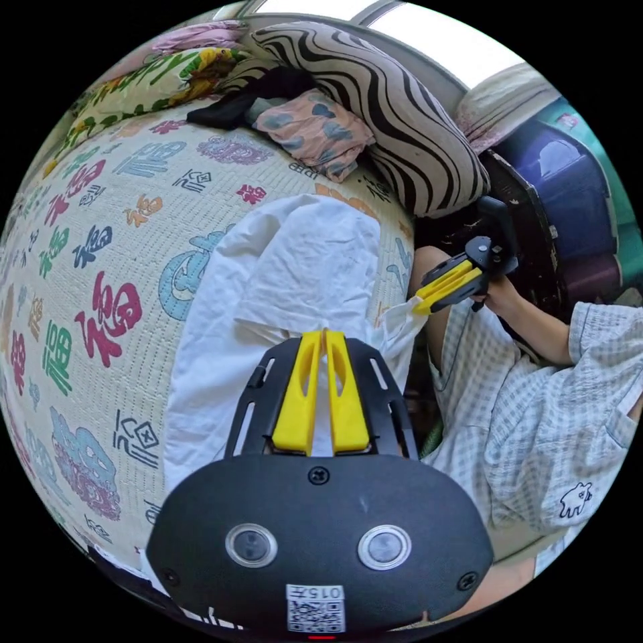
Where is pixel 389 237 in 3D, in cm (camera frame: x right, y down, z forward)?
(14.8, -20.3, 37.8)

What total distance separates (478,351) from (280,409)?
390 millimetres

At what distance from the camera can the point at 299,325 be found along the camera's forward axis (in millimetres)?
227

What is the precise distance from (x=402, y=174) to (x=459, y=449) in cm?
62.1

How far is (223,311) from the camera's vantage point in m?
0.209

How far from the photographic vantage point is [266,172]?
278 millimetres

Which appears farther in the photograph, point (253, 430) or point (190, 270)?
point (190, 270)

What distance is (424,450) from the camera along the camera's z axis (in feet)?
1.062

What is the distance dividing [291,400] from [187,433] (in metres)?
0.188

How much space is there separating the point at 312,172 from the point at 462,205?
399mm

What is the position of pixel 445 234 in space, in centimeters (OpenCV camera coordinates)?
(38.1, -29.3, 47.0)

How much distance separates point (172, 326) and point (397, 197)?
0.614m

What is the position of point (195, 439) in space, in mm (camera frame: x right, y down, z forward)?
(-147, 127, 164)

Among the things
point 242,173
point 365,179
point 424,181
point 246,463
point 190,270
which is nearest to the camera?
point 246,463

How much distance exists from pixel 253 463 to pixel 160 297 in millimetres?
232

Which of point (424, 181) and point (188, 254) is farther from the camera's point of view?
point (424, 181)

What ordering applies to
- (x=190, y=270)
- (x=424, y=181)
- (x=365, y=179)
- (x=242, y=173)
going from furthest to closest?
(x=365, y=179)
(x=424, y=181)
(x=242, y=173)
(x=190, y=270)

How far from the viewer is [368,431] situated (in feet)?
0.210

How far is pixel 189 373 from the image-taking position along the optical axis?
0.587ft

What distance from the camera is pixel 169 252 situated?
187mm

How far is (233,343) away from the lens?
207 millimetres

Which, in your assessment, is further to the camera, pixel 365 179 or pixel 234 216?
pixel 365 179

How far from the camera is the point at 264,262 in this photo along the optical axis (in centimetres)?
21.4
